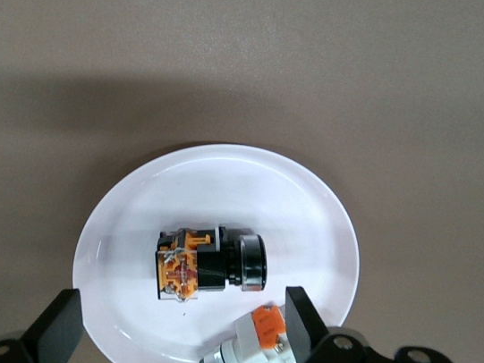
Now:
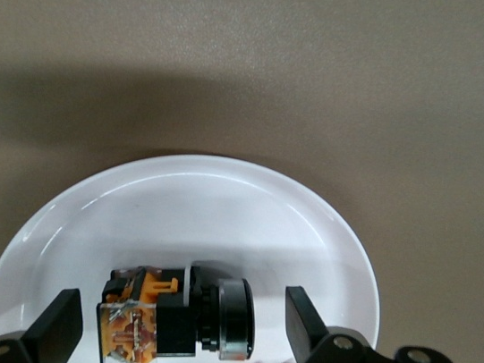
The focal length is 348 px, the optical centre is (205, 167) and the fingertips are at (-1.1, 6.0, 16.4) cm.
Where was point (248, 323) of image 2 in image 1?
[262, 263]
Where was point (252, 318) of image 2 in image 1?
[265, 261]
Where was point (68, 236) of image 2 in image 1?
[129, 207]
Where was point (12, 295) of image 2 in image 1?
[92, 250]
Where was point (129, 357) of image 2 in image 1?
[177, 290]
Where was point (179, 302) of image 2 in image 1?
[213, 248]
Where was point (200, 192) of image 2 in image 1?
[225, 172]
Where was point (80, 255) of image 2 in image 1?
[138, 220]
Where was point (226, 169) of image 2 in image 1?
[243, 154]
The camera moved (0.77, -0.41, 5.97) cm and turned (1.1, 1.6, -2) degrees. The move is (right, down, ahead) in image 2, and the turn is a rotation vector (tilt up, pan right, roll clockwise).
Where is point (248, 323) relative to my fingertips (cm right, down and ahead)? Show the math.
Match in image 1: (262, 263)
Lens distortion: small
With the camera's turn undone = (262, 263) rotated by (-1.1, -1.6, 2) degrees = (249, 272)
Shift in y = 272 − 323 = -51 px
Pixels from centre = 272 − 167 = 105 px
Depth = (focal length × move down − pixels from centre × move ahead) ÷ shift = (348 × (-0.41) − 105 × 5.97) ÷ (-51) = (-142.68 − 626.85) ÷ (-51) = -769.53 ÷ (-51) = 15.1 cm
Right of the camera = (x − centre x) × depth ÷ focal length = (248 − 205) × 15.1 ÷ 348 = 1.9 cm
Down from the camera = (y − centre y) × depth ÷ focal length = (323 − 167) × 15.1 ÷ 348 = 6.8 cm
Offset = (right, down, depth) − fingertips = (1.9, 6.8, 15.1) − (-1.1, 6.0, 16.4) = (3.0, 0.8, -1.3) cm
Is that point where the fingertips would close? maybe
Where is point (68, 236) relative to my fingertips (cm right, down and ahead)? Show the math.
Match in image 1: (129, 207)
Lens distortion: small
With the camera's turn undone = (129, 207) rotated by (-1.1, -1.6, 2) degrees = (117, 211)
Shift in x = 117 − 68 = 49 px
Pixels from centre = 117 − 205 = -88 px
Depth = (focal length × move right − pixels from centre × move ahead) ÷ shift = (348 × 0.77 − (-88) × 5.97) ÷ 49 = (267.96 − (-525.36)) ÷ 49 = 793.32 ÷ 49 = 16.2 cm
Right of the camera = (x − centre x) × depth ÷ focal length = (68 − 205) × 16.2 ÷ 348 = -6.4 cm
Down from the camera = (y − centre y) × depth ÷ focal length = (236 − 167) × 16.2 ÷ 348 = 3.2 cm
Offset = (right, down, depth) − fingertips = (-6.4, 3.2, 16.2) − (-1.1, 6.0, 16.4) = (-5.3, -2.8, -0.2) cm
Is that point where the fingertips would close? no
